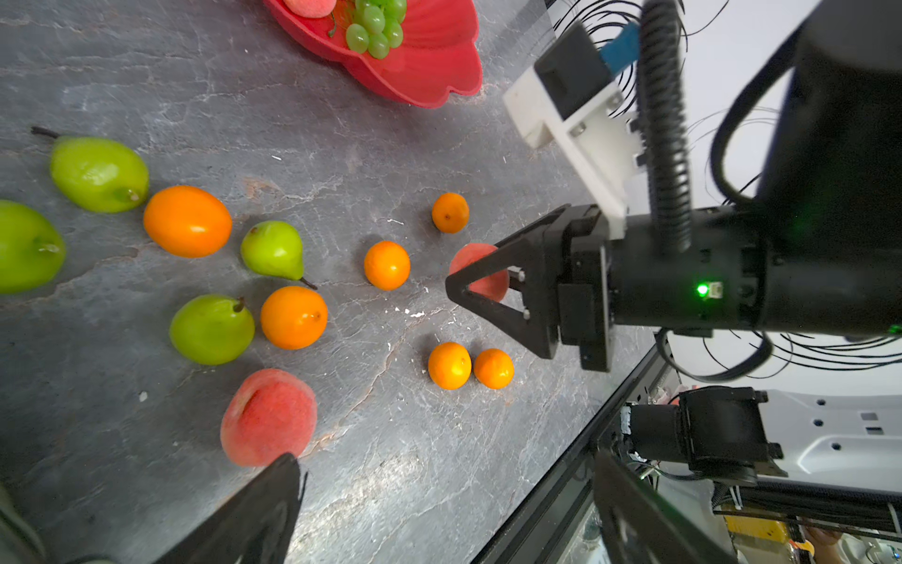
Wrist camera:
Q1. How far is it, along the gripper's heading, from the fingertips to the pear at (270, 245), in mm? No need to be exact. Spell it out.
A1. Ninety-five millimetres

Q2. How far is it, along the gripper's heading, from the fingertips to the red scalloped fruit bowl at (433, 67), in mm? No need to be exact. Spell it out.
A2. Three hundred eight millimetres

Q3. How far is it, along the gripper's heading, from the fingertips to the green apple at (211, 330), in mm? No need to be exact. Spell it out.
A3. Fifty-three millimetres

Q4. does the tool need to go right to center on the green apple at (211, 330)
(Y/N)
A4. N

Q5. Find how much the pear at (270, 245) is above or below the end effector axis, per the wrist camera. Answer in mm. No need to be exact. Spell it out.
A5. Thirty millimetres up

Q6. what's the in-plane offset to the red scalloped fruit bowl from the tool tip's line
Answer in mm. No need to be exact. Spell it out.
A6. Thirteen millimetres to the left / one hundred twenty-seven millimetres up

